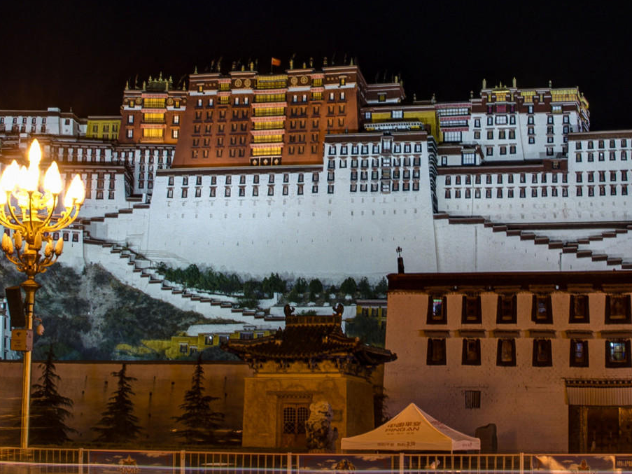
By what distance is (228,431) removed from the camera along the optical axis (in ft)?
135

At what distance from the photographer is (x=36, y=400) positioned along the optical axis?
4658cm

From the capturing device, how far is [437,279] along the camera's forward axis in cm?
4049

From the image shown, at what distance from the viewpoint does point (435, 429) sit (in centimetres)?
2747

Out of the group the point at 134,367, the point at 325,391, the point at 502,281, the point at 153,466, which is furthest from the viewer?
the point at 134,367

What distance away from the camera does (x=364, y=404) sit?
119 ft

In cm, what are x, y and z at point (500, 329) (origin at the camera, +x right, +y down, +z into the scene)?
(736, 368, 3976)

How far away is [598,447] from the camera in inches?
1513

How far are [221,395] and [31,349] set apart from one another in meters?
23.8

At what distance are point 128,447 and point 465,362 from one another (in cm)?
1374

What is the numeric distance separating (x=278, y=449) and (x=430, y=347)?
31.0 ft

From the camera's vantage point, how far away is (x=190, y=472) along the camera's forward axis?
79.2ft

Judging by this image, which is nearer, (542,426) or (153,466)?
(153,466)

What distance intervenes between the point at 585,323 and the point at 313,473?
19382 millimetres

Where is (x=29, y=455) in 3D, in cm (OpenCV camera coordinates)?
(-697, 531, 2482)

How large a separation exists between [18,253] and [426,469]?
10544mm

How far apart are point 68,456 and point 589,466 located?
41.6ft

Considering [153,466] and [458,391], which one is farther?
[458,391]

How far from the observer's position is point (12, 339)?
22.0m

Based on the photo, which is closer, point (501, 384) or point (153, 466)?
point (153, 466)

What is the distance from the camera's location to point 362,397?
118ft

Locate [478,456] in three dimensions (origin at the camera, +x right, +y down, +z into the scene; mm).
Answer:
(3880, 5249, 23913)

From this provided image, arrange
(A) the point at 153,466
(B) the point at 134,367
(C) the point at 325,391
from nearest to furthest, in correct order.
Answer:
1. (A) the point at 153,466
2. (C) the point at 325,391
3. (B) the point at 134,367
